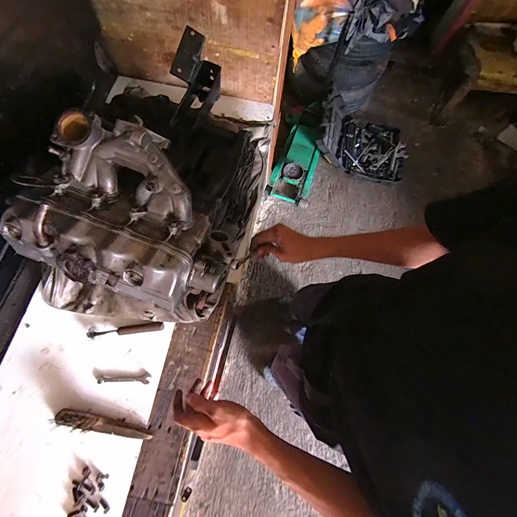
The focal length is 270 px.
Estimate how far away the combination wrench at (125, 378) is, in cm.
63.0
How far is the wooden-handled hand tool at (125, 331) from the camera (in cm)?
65.9
